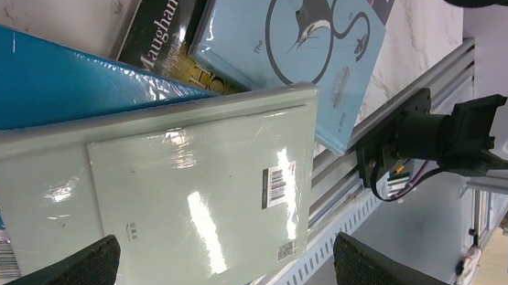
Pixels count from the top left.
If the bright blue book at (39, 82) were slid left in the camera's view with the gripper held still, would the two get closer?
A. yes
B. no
B

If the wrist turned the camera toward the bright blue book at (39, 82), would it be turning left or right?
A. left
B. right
A

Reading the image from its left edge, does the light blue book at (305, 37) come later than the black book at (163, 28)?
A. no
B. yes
B

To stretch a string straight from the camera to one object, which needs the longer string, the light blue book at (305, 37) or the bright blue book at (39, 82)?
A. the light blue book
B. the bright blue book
A

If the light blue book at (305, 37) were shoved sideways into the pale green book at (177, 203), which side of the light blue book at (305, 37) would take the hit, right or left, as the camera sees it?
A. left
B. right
A

